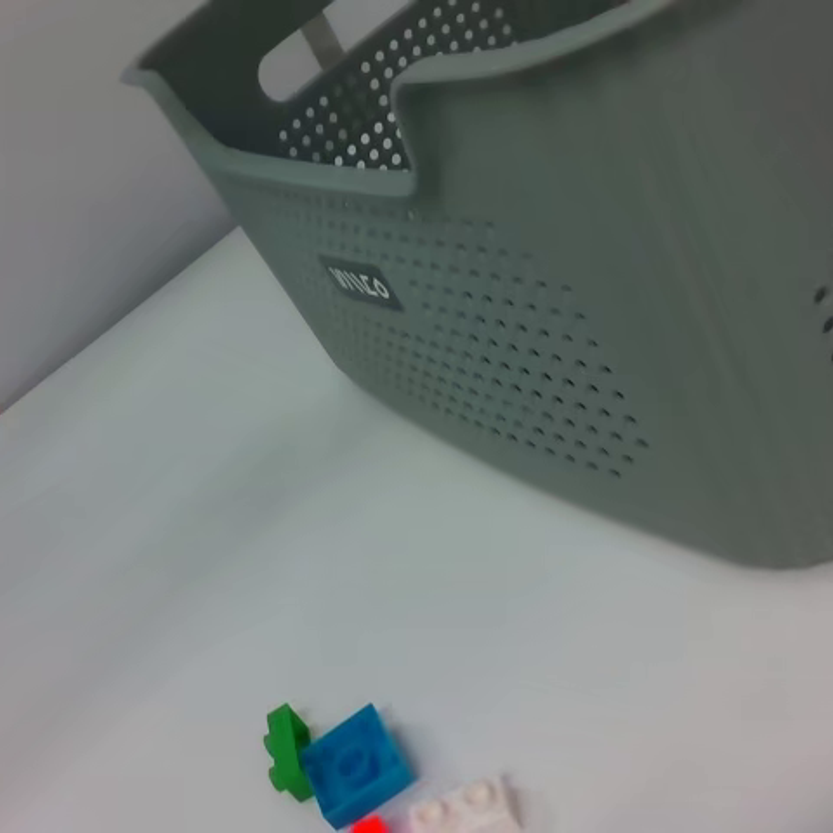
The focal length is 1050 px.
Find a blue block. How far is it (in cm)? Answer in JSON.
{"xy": [354, 764], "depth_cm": 35.9}
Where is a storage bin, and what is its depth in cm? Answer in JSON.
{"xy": [563, 238], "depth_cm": 27.6}
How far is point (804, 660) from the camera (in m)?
0.313
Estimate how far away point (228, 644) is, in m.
0.461
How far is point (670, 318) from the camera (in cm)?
27.4
